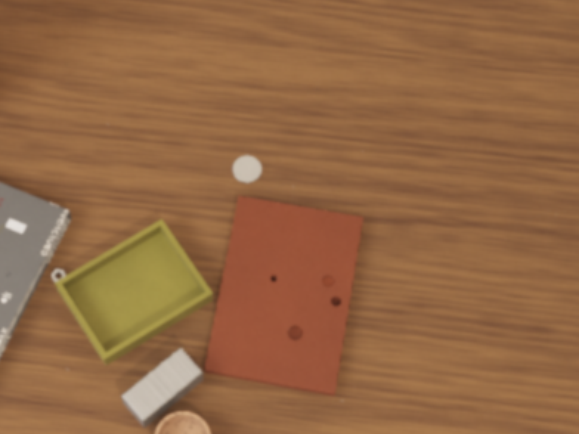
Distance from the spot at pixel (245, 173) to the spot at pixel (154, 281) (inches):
4.5in
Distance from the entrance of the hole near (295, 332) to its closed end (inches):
0.2in
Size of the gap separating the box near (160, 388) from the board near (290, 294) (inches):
0.2in
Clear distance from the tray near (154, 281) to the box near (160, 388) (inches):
1.0in
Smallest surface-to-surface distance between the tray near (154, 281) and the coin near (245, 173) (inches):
2.8in
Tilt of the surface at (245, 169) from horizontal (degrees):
0 deg
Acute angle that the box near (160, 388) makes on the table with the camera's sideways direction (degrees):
42 deg
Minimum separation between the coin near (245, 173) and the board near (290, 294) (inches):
0.6in
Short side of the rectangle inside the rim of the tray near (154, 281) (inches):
2.5in
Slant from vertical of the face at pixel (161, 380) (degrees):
90 deg
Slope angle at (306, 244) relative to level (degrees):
0 deg
